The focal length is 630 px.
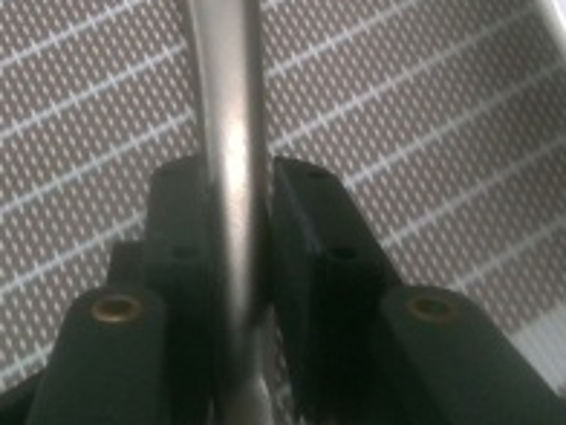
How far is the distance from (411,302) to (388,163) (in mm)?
52

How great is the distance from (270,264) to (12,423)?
4.2cm

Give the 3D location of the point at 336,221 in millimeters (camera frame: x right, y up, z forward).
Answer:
(6, -1, 81)

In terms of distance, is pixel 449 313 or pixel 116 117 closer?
pixel 449 313

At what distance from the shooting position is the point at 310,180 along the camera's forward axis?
0.090 meters

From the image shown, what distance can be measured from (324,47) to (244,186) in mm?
43

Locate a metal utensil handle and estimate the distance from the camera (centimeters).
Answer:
[218,41], 10.2 centimeters

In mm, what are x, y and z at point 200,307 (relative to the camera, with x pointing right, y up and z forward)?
(-10, -11, 73)

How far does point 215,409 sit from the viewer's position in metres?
0.089

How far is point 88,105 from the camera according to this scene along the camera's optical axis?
111 mm

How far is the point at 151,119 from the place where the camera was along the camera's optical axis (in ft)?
0.370

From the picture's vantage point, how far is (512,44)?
131 mm

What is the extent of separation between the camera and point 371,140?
121mm

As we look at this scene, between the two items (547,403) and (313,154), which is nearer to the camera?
(547,403)

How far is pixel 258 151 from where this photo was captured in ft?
0.315

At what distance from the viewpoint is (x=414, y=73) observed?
0.411 feet

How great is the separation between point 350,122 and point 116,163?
1.75 inches
